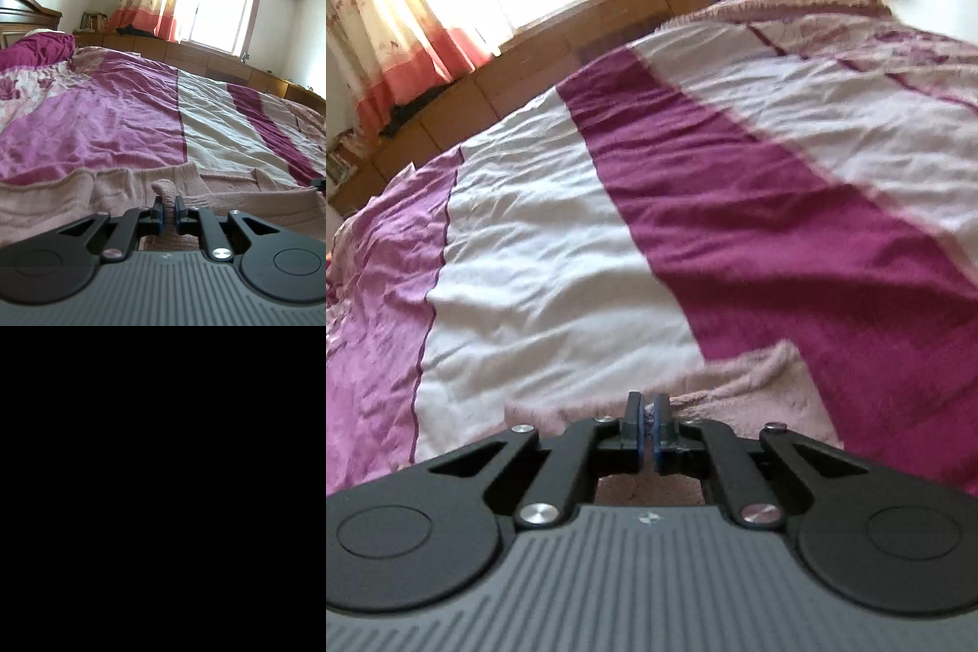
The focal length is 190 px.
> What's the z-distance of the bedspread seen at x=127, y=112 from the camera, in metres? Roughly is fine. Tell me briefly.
Approximately 0.51 m.
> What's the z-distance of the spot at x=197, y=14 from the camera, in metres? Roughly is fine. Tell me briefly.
Approximately 2.02 m.
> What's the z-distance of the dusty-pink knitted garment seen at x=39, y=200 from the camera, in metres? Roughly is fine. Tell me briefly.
Approximately 0.20 m.
